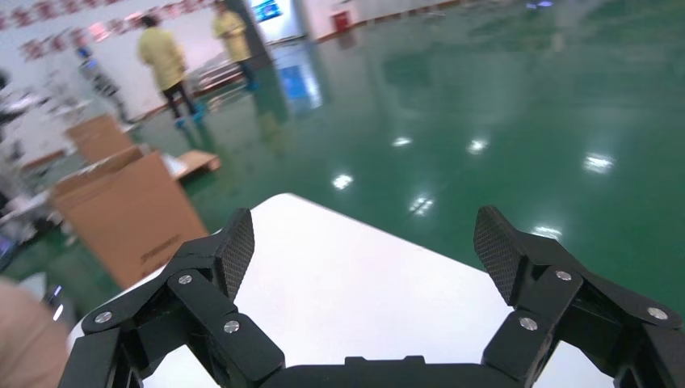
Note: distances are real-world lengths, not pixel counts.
The direct distance between the spot at pixel (296, 284) and the spot at pixel (265, 230) works out to 0.214m.
Measured from the camera, the spot at pixel (296, 284) is 0.649m away.
The distance from the camera to the spot at pixel (103, 326) comes out to 0.084m.
The depth of the spot at pixel (135, 271) exceeds that of the spot at pixel (431, 287) by 0.950m.
Measured from the camera, the spot at pixel (265, 230) is 0.823m away.
Between the spot at pixel (431, 287) and the spot at pixel (103, 326), the distance is 0.519m.
From the camera's viewpoint, the farther of the spot at pixel (441, 294) and the spot at pixel (119, 191) is the spot at pixel (119, 191).
